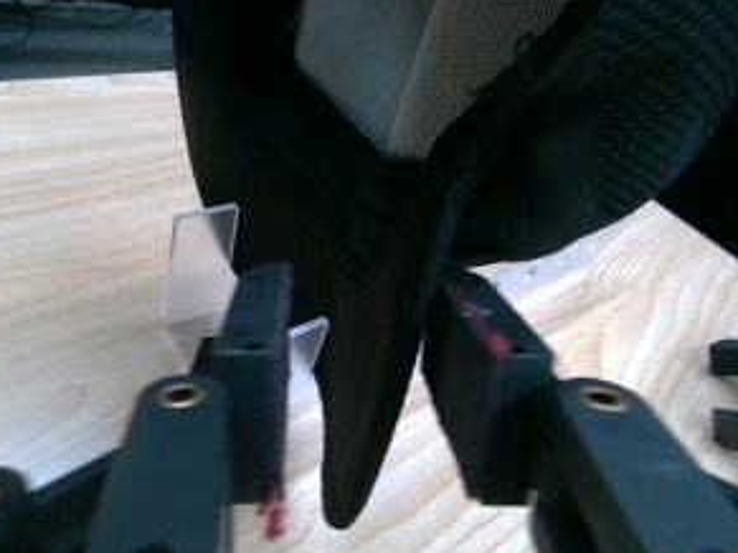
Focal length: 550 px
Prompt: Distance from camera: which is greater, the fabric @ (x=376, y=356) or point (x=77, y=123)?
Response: Point (x=77, y=123), by depth.

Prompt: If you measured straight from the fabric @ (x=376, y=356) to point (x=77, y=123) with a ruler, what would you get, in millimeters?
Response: Estimated: 309 mm.

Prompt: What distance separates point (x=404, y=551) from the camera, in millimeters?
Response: It's 217 mm away.

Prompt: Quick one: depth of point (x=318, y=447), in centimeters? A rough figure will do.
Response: Roughly 23 cm.

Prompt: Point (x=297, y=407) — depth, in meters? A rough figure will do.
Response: 0.24 m.

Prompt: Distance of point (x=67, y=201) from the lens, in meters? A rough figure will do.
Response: Point (x=67, y=201) sits about 0.28 m away.

